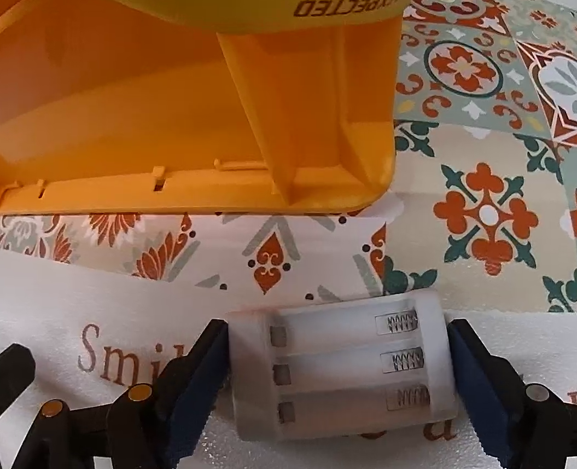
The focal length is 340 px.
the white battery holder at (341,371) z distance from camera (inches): 4.2
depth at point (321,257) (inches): 5.3
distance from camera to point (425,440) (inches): 3.9
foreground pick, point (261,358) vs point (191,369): point (191,369)
